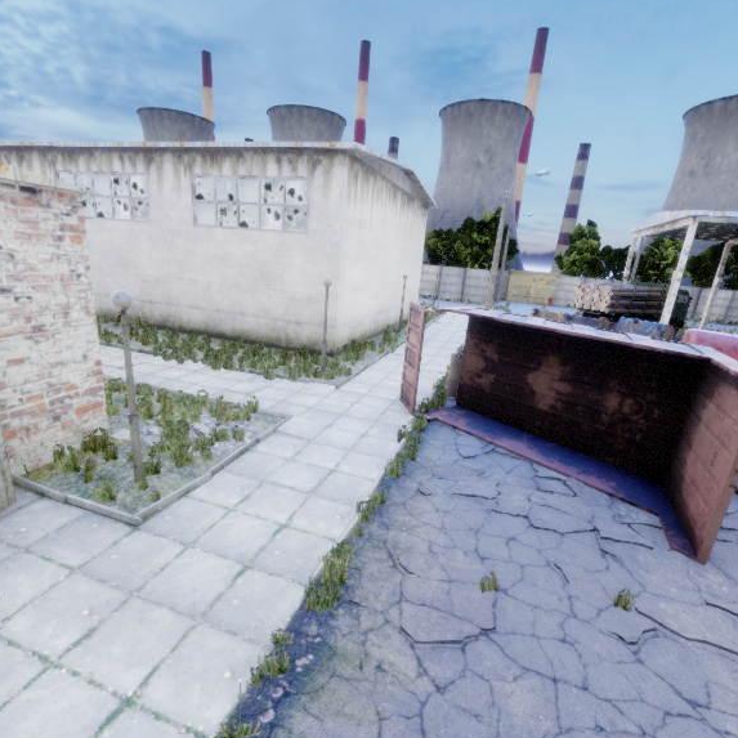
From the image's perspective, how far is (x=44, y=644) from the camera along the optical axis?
4388 millimetres

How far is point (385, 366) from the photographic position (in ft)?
55.8

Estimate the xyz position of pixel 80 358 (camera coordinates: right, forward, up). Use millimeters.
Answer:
(-5756, 8233, 189)

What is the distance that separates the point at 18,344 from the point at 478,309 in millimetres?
10144

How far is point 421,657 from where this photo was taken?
4590mm

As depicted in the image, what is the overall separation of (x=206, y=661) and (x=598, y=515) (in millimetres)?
6889

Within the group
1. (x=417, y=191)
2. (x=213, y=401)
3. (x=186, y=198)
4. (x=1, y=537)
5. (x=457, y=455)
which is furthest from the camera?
(x=417, y=191)

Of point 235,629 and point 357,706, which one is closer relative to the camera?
point 357,706

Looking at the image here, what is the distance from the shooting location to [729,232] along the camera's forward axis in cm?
3225

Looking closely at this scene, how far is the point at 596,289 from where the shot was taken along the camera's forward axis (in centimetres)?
2908

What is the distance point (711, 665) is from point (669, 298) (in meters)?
27.4

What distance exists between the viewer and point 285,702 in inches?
158

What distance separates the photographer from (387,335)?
71.5 ft

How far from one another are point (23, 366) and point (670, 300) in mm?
31691

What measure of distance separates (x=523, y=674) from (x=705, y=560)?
160 inches

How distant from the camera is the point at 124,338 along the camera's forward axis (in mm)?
6788

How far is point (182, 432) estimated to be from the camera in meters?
8.60

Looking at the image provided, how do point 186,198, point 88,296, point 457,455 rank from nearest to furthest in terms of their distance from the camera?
point 88,296 → point 457,455 → point 186,198

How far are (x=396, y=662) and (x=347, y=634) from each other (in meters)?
0.65

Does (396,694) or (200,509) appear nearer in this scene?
(396,694)

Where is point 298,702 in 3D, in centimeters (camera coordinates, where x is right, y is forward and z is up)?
(-71, 401, -335)

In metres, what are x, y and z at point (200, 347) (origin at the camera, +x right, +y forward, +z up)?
(-6.89, 16.88, 0.86)

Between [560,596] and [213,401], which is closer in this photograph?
[560,596]
